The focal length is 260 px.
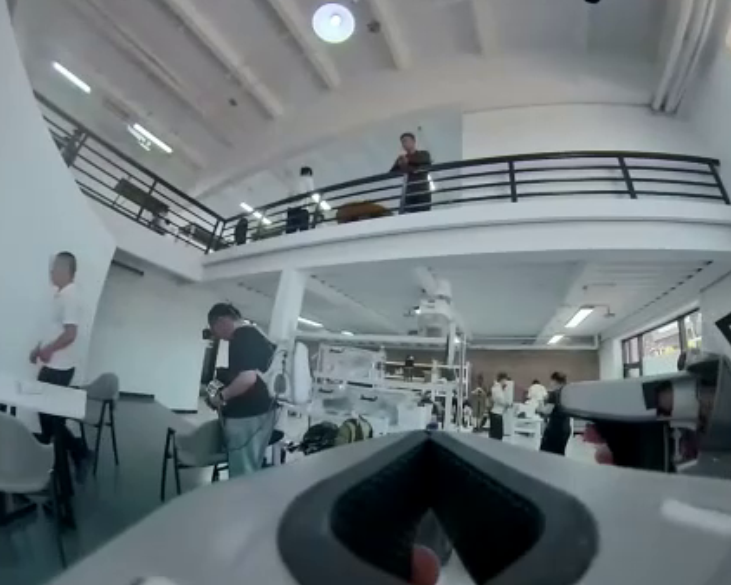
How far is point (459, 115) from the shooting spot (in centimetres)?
310.5

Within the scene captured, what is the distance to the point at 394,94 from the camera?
11.739 feet

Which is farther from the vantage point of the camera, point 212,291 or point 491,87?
point 212,291

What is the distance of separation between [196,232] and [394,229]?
160.29 inches

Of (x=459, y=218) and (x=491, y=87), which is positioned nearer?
(x=459, y=218)

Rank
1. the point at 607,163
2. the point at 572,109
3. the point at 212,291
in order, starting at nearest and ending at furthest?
the point at 607,163 → the point at 572,109 → the point at 212,291

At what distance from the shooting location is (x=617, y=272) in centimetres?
225.6

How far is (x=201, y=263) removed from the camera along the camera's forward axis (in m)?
4.374

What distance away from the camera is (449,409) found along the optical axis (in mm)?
1924

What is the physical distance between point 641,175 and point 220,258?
18.518 feet

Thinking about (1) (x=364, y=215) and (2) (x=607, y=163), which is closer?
(2) (x=607, y=163)

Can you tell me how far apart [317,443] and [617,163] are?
430.1 centimetres

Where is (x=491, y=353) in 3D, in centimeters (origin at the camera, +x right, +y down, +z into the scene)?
(307.0, 153.9, 586.3)

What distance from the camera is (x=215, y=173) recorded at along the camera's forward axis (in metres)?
5.762

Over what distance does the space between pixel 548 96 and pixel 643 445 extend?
4059 millimetres

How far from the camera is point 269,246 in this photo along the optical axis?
3.447 metres

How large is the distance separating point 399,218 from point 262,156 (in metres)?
3.828

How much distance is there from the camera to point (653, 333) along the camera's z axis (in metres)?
3.003

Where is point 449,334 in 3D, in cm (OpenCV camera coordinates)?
(70.8, 36.5, 212.9)

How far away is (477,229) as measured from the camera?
2.174 meters

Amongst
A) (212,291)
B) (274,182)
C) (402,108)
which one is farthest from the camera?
(274,182)

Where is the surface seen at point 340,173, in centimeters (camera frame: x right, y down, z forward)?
(-64.7, -275.0, 593.0)

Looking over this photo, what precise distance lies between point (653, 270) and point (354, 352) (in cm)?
372.5
